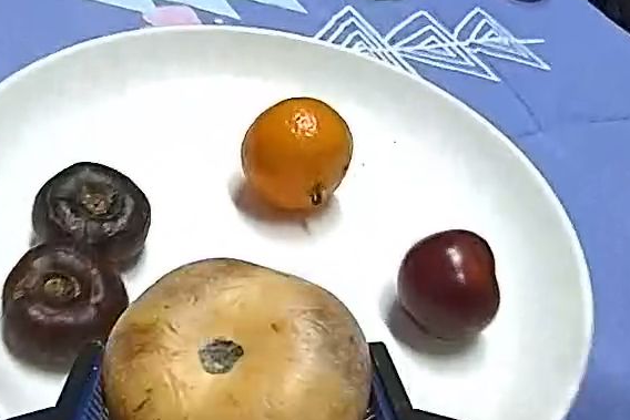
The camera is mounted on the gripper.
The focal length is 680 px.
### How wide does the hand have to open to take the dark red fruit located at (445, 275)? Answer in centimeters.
3.6 centimeters.

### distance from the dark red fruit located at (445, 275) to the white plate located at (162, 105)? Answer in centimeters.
16.2 centimeters.

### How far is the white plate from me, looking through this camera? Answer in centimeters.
32.8 centimeters.

